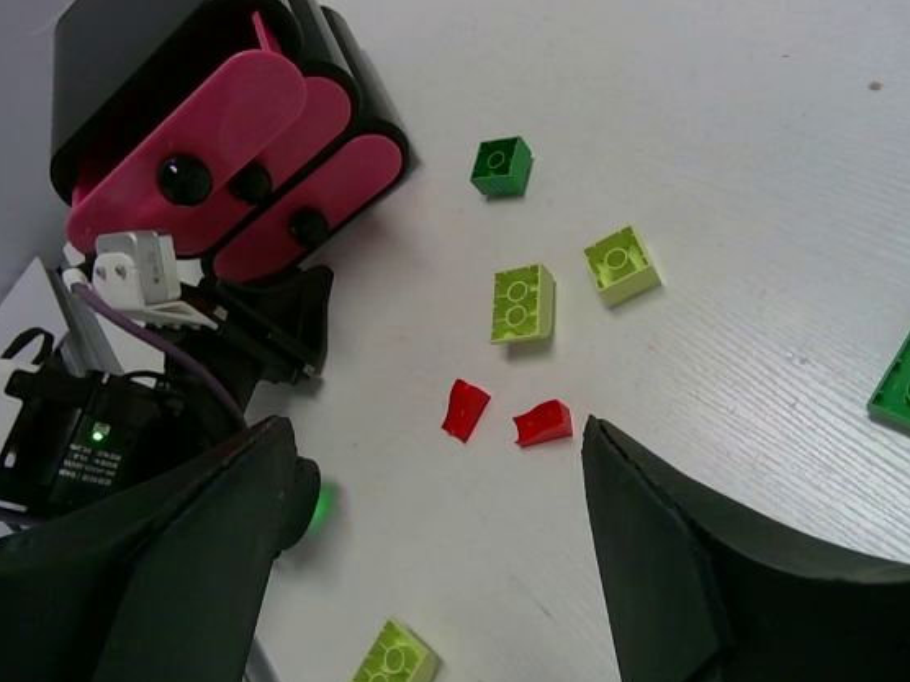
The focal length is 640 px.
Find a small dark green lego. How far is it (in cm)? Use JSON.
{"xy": [500, 172], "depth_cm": 43.1}
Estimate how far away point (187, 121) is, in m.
0.354
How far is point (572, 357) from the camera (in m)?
0.372
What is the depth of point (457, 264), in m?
0.444
